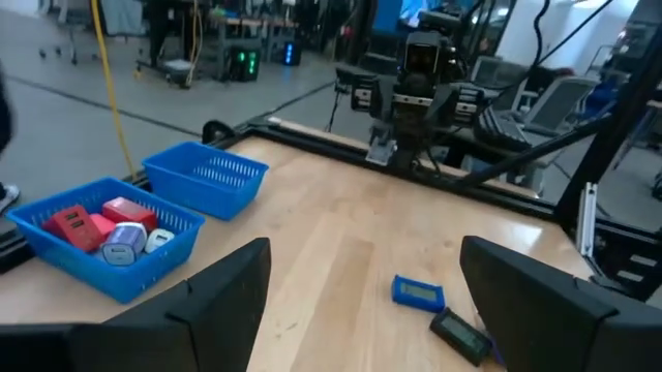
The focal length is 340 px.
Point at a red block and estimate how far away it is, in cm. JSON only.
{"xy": [69, 225], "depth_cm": 31.9}
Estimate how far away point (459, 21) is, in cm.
49.7
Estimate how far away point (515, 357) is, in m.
0.080
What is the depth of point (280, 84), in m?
4.470
